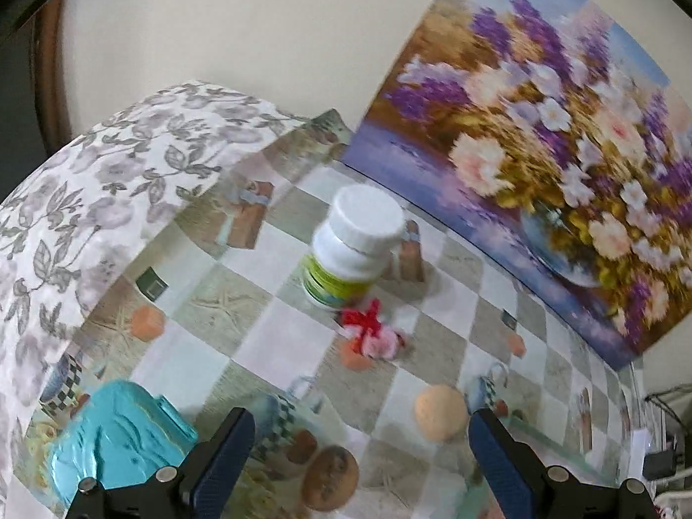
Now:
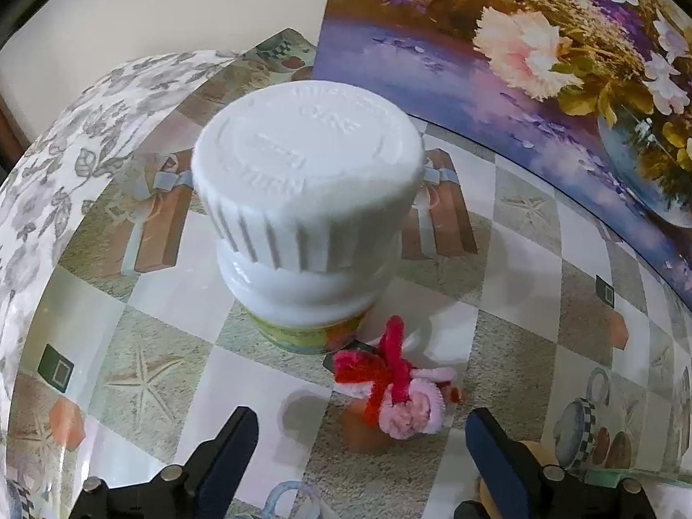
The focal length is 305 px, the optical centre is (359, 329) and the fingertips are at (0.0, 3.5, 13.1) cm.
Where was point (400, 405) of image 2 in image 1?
[375, 337]
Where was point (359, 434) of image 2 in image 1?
[349, 356]
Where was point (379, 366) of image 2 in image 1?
[365, 320]
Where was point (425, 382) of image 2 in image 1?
[388, 330]
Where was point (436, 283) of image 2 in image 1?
[397, 293]
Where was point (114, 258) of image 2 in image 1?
[212, 232]
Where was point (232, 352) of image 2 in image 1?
[283, 302]
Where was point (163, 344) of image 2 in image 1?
[241, 288]
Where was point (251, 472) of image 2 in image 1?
[283, 368]
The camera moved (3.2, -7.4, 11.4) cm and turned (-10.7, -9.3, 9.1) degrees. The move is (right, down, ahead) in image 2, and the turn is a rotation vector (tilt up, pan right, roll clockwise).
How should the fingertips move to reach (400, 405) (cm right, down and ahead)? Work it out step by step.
In image 1: (375, 337)
Lens distortion: small
With the camera's turn undone = (375, 337) rotated by (10.7, 9.3, -9.1) degrees = (422, 272)
Shift in y = 272 − 405 = -133 px
Pixels from centre = 272 − 329 = -57 px
Depth = (focal length × move down − pixels from centre × move ahead) / shift = (305 × (-7.4) − (-57) × 11.4) / (-133) = (-2257 − (-649.8)) / (-133) = -1607.2 / (-133) = 12.1 cm
Right of the camera = (x − centre x) × depth / focal length = (400 − 359) × 12.1 / 305 = 1.6 cm
Down from the camera = (y − centre y) × depth / focal length = (405 − 329) × 12.1 / 305 = 3.0 cm
From the fingertips = (right, down, depth) − fingertips = (1.6, 3.0, 12.1) − (0.0, 3.5, 13.1) = (1.6, -0.5, -1.0) cm
Between the fingers? yes
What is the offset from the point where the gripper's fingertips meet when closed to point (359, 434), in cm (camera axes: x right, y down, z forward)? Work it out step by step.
In image 1: (349, 356)
Lens distortion: small
With the camera's turn undone = (349, 356) rotated by (10.7, 9.3, -9.1) degrees = (399, 296)
Shift in y = 296 − 434 = -138 px
Pixels from centre = 296 − 329 = -33 px
Depth = (focal length × move down − pixels from centre × move ahead) / shift = (305 × (-7.4) − (-33) × 11.4) / (-138) = (-2257 − (-376.2)) / (-138) = -1880.8 / (-138) = 13.6 cm
Right of the camera ≈ 0.0 cm
Down from the camera ≈ 4.9 cm
From the fingertips = (right, down, depth) − fingertips = (0.0, 4.9, 13.6) − (0.0, 3.5, 13.1) = (0.0, 1.4, 0.5) cm
Between the fingers? maybe
